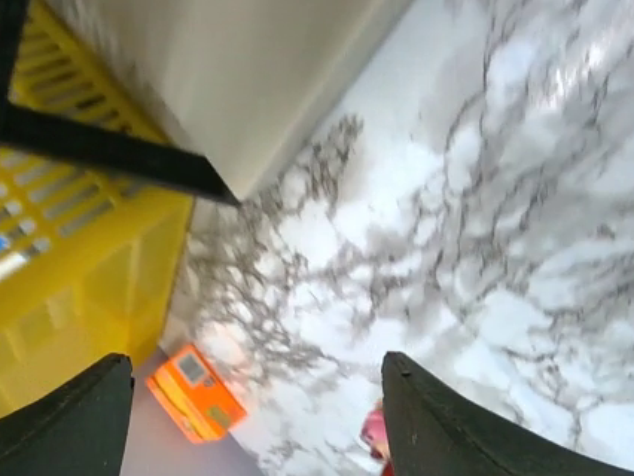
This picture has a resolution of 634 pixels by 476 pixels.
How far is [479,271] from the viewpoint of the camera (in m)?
0.282

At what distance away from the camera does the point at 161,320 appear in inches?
24.93

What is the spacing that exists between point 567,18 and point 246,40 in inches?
5.31

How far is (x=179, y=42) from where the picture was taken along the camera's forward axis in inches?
12.09

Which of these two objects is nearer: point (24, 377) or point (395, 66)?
point (395, 66)

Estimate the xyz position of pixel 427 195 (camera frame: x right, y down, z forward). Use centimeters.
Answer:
(5.1, -1.9, 28.0)

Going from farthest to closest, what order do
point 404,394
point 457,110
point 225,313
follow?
point 225,313 > point 457,110 > point 404,394

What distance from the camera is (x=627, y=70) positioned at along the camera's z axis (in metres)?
0.193

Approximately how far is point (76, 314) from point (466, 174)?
0.282 m

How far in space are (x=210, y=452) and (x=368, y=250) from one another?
523 millimetres

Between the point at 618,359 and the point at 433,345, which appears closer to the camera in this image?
the point at 618,359

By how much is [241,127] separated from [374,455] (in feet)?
0.744

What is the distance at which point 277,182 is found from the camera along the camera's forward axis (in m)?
0.361

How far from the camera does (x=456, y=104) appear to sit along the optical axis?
243mm

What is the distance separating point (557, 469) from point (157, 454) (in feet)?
2.400

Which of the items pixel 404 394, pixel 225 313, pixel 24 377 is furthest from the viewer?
pixel 225 313

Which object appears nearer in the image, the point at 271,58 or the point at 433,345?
the point at 271,58

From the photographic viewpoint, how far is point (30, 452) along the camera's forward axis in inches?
3.20

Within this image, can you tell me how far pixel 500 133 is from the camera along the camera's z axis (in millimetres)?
236

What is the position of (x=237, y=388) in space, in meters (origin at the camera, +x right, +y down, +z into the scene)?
(-0.087, 0.164, 0.621)

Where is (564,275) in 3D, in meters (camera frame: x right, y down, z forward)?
(0.103, 0.016, 0.249)

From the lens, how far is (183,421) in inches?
27.37

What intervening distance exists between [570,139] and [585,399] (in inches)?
5.15
